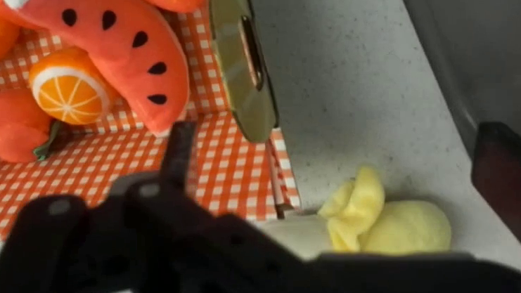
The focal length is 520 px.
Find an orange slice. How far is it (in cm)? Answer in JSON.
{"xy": [73, 91], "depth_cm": 32.6}
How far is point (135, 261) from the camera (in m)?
0.116
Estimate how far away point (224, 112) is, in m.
0.355
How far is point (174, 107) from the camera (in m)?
0.322
